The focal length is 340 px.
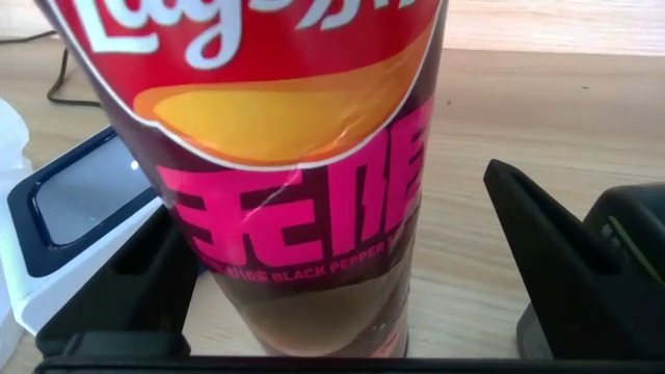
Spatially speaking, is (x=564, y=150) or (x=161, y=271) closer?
(x=161, y=271)

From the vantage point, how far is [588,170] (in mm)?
228

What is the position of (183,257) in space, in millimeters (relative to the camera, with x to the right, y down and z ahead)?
(-39, 19, 89)

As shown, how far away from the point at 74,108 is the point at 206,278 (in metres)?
0.32

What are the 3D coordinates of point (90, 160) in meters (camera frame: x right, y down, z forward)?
(-0.143, -0.015, 0.199)

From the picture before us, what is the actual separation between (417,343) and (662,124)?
25.4 cm

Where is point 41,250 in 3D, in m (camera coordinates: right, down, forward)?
(-0.132, 0.030, 0.153)

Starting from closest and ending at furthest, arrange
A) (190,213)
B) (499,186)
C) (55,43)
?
(190,213), (499,186), (55,43)

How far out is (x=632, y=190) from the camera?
8.8cm

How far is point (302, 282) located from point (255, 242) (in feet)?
0.05

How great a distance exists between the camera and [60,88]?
425 millimetres

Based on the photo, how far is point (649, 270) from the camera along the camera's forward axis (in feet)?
0.26

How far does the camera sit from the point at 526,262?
0.313 feet

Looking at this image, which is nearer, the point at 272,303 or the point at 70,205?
the point at 272,303

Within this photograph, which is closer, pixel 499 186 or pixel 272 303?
pixel 272 303

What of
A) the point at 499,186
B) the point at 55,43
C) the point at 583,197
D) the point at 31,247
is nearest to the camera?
the point at 499,186

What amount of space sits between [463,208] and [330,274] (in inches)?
6.66

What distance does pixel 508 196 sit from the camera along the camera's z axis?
0.10 m

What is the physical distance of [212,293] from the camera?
196 millimetres

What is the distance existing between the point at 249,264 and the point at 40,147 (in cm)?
38.1

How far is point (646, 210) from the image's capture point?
8.2 cm

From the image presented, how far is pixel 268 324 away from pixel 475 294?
134 millimetres

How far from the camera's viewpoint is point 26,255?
151 millimetres
